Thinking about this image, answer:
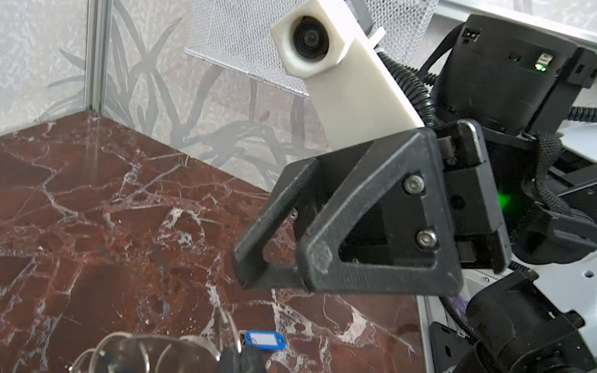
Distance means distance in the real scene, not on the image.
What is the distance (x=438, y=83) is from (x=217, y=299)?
31.8 centimetres

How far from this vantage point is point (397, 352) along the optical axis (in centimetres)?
45.6

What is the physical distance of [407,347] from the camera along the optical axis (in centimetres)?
47.0

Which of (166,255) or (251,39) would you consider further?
(251,39)

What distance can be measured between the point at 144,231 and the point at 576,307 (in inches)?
18.11

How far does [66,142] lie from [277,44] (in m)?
0.555

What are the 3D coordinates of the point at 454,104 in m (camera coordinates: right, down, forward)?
(0.091, -0.047, 0.226)

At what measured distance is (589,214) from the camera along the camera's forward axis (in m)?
0.264

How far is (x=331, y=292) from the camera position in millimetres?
119

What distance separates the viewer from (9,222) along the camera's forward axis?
1.230 feet

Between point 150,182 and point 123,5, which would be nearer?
point 150,182

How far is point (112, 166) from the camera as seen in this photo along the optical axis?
0.546 meters

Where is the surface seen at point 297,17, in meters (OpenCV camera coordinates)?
(-0.002, -0.075, 0.162)

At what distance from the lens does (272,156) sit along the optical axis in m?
0.710

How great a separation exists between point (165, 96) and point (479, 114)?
0.643 m

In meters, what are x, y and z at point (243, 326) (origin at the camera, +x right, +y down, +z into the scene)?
(-0.067, 0.150, 0.395)

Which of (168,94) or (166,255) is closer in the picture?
(166,255)

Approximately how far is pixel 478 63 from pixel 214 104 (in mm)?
561

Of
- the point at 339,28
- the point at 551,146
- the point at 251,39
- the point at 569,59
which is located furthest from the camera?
the point at 251,39

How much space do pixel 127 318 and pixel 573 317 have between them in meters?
0.405

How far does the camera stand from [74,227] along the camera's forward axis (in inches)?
16.05

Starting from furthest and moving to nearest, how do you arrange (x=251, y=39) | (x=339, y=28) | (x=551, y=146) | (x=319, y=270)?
(x=251, y=39)
(x=551, y=146)
(x=339, y=28)
(x=319, y=270)

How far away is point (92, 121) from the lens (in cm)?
64.1
